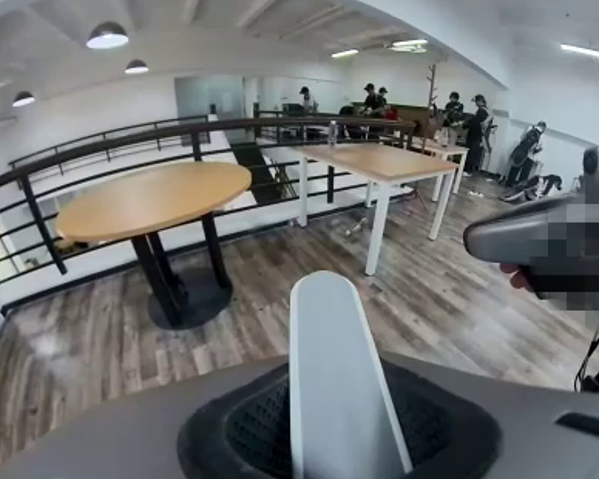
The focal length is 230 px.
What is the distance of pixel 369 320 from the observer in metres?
1.269

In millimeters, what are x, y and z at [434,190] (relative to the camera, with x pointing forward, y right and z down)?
(2933, 1904, -704)

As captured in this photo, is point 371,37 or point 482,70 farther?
point 371,37

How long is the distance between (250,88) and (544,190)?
7977 millimetres

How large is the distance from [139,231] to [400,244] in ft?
6.230

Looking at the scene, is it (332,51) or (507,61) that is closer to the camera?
(507,61)

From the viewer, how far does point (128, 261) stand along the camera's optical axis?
66.22 inches

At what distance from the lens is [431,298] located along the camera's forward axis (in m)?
1.383

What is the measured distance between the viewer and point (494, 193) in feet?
10.877

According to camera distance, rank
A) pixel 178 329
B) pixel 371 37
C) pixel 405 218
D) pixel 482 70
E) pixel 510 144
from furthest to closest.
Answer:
pixel 371 37
pixel 510 144
pixel 482 70
pixel 405 218
pixel 178 329

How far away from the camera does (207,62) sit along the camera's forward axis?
551.5cm

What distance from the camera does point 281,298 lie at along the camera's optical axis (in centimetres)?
144.8

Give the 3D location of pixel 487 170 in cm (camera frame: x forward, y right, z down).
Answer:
(447.3, 451.5, -171.3)

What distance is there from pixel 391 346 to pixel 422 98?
6437 mm

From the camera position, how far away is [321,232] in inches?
84.30

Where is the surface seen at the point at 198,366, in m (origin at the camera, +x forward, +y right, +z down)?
(1.052, -0.514, 0.625)

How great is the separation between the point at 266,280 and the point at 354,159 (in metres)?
1.029

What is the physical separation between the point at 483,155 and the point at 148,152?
853.4cm

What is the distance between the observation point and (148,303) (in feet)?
4.515

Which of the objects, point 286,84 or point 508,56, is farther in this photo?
point 286,84

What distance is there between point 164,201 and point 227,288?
0.784 m

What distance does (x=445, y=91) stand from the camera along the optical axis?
4.704m

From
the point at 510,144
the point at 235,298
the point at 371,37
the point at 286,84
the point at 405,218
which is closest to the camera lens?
the point at 235,298
